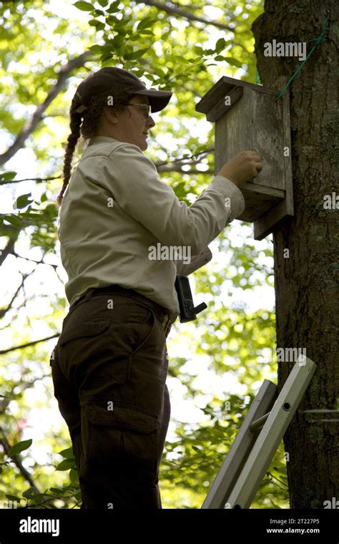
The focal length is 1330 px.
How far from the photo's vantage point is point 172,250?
458cm

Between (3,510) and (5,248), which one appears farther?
(5,248)

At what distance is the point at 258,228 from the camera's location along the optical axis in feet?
18.9

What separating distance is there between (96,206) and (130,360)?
0.70m

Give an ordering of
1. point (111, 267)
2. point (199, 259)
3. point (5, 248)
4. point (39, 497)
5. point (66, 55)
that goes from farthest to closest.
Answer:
point (66, 55)
point (5, 248)
point (39, 497)
point (199, 259)
point (111, 267)

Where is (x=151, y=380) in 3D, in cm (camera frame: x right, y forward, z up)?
(-6, 419, -34)

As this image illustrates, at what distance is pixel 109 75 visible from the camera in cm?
513

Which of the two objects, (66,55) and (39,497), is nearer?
(39,497)

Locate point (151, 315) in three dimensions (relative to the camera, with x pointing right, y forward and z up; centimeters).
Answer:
(-6, 438, -14)

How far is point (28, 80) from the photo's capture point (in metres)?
18.8

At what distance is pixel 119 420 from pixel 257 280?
41.9ft

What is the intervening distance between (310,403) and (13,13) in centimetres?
915

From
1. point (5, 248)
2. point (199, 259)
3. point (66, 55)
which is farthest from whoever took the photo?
point (66, 55)

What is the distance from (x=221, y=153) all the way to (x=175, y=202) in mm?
1448

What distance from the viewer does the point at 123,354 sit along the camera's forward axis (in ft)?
13.5

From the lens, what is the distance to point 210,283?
60.3 feet

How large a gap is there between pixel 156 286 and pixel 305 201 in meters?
1.08

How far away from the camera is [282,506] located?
61.6 feet

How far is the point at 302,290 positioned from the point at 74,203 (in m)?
0.99

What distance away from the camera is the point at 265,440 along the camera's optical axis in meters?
4.09

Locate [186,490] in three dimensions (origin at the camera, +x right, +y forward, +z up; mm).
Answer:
(272, 21500, -3538)

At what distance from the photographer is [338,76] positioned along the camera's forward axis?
5645 mm
